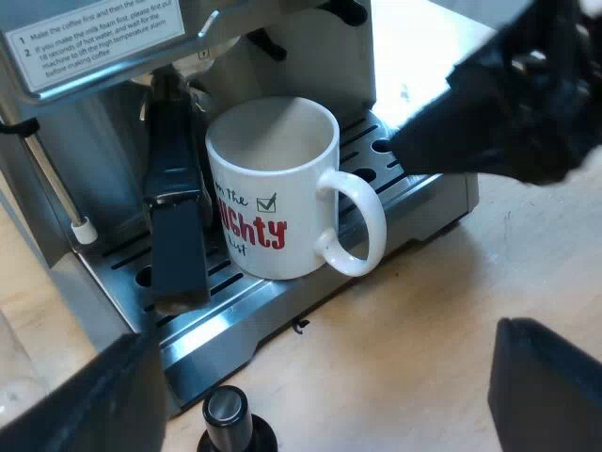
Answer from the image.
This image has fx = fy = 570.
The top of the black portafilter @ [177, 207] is 20 cm above the work surface.
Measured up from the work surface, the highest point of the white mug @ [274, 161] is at 15 cm.
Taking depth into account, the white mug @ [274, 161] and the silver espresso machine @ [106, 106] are 11 cm apart.
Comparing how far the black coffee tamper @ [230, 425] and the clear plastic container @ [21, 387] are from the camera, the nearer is the black coffee tamper.
